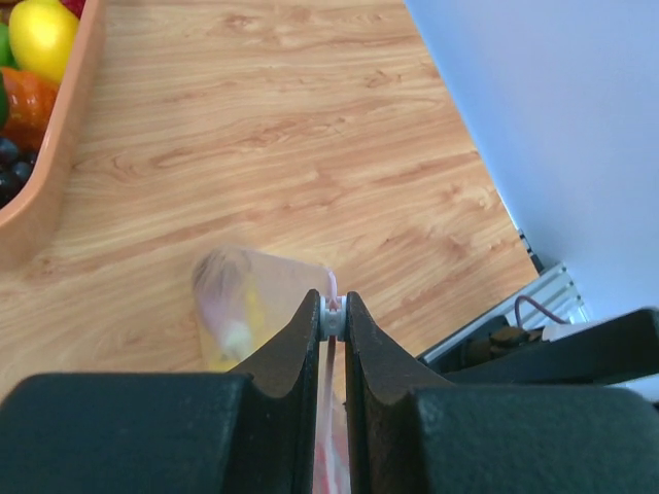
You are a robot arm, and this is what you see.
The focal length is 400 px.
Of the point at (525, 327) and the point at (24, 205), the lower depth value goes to the point at (24, 205).
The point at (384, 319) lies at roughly 560 mm from the camera.
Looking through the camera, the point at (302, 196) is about 556 mm away.
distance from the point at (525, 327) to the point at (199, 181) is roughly 561 mm
